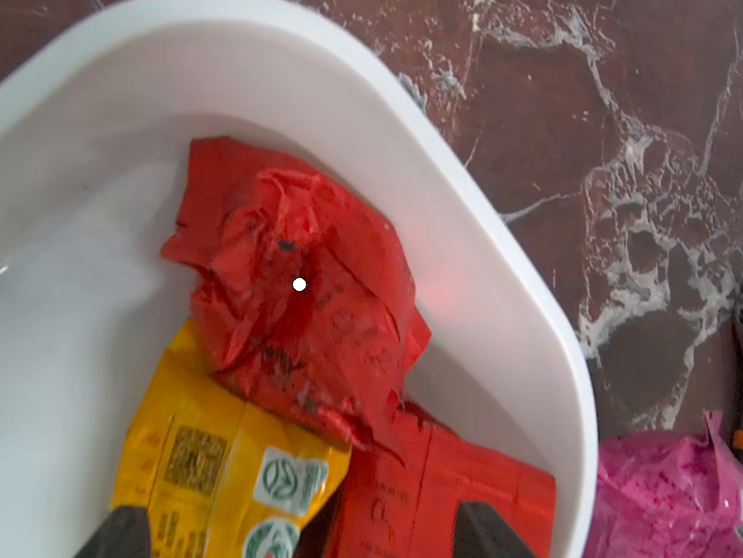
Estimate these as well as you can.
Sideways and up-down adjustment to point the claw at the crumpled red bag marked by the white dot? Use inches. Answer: left by 0.0 inches, up by 0.6 inches
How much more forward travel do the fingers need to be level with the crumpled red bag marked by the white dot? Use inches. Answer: approx. 2.1 inches
